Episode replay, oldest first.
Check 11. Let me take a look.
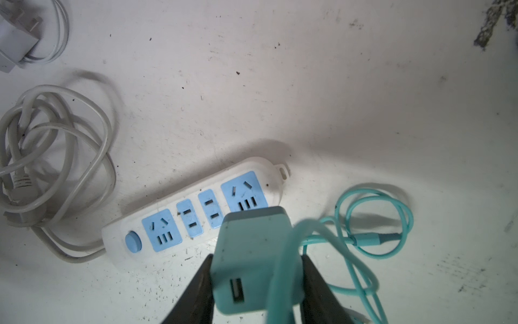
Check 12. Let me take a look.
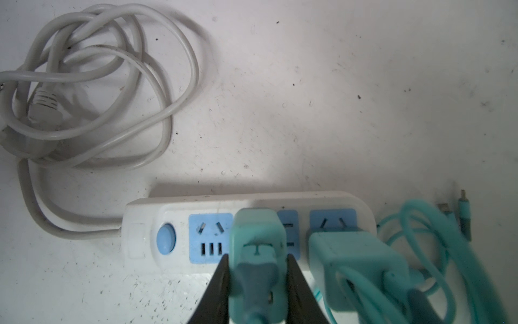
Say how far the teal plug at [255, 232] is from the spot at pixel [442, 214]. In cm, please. roughly 17.2 centimetres
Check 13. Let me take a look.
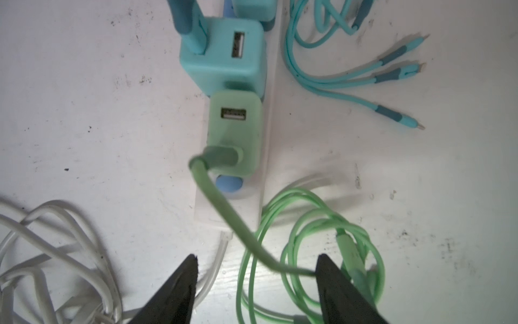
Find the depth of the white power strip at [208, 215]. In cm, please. roughly 13.8 centimetres
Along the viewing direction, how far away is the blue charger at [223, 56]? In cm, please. roughly 8.6 centimetres
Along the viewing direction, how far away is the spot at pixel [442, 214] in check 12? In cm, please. roughly 15.2 centimetres
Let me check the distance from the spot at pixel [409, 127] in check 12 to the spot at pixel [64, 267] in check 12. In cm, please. roughly 33.4 centimetres
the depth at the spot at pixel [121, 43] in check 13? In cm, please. roughly 16.6 centimetres
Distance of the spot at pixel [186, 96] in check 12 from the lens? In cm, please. roughly 16.2 centimetres
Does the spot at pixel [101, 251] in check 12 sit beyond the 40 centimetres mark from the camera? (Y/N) N
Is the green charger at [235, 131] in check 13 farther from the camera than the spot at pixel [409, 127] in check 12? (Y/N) N
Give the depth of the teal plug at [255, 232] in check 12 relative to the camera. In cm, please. roughly 8.1 centimetres
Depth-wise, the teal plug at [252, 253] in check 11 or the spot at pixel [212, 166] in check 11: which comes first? the teal plug at [252, 253] in check 11
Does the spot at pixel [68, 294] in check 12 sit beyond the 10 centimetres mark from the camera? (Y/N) Y
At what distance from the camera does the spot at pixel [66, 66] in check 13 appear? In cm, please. roughly 16.9 centimetres
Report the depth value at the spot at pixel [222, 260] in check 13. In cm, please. roughly 17.0 centimetres
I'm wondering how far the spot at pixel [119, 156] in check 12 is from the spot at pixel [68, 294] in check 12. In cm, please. roughly 12.6 centimetres
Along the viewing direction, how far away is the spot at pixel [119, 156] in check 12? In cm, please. roughly 16.9 centimetres
